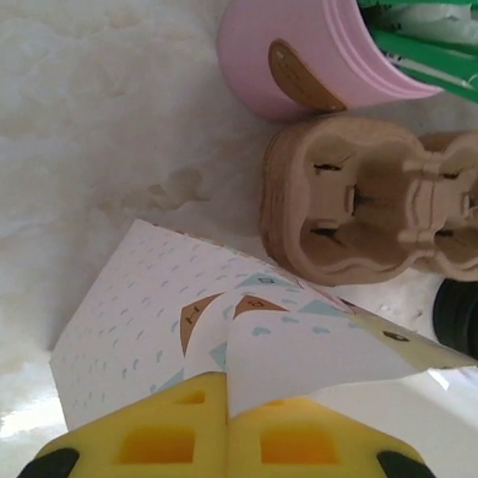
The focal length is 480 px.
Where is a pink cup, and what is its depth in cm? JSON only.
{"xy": [298, 53], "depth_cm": 25.5}
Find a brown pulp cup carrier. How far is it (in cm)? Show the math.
Pixel: (367, 200)
Edges: (395, 276), (407, 130)
Apparent size = √((407 - 395)² + (276 - 130)²) = 146 px
Real size ≈ 9.5 cm
Depth = focal length · real size / apparent size = 480 · 9.5 / 146 = 31.2 cm
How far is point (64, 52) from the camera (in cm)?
30.8
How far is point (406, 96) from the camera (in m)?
0.240
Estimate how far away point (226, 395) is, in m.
0.080
